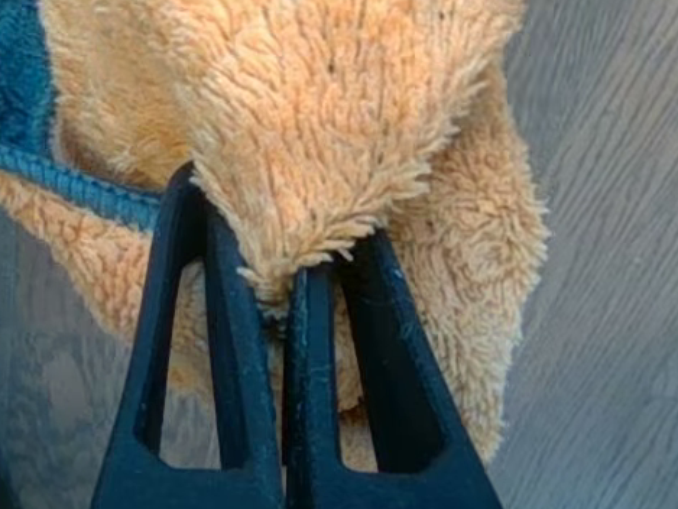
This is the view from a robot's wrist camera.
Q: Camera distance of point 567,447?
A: 59.0 centimeters
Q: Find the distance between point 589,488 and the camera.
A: 62.1 centimeters
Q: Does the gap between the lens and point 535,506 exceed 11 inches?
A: yes
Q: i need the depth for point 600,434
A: 58.5 centimeters
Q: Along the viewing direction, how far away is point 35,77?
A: 14.5 centimeters
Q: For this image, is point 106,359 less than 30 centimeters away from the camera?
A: no
